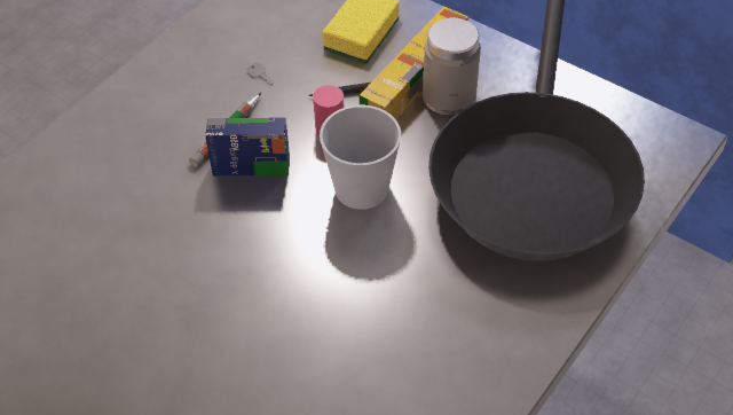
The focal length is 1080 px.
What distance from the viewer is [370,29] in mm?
1387

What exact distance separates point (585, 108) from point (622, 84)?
604 mm

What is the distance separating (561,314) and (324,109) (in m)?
0.363

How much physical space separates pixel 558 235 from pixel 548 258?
0.044m

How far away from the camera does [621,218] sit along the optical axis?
1.195 m

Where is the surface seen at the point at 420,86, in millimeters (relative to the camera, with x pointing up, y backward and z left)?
(151, -1352, -68)

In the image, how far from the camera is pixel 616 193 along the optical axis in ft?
4.081

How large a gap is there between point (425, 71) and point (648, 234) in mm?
322

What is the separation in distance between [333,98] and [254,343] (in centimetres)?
31.6

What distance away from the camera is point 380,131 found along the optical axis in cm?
123.3

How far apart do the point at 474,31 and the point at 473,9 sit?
0.700 meters

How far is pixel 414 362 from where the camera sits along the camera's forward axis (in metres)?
1.119

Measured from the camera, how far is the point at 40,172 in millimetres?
1287

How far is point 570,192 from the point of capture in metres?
1.252

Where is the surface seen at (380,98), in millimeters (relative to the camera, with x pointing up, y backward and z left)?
(131, -1296, -17)

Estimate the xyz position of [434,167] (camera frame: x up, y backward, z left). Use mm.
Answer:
(45, -1232, -77)

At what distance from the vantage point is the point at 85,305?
116.8 centimetres

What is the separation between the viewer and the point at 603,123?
4.171 feet
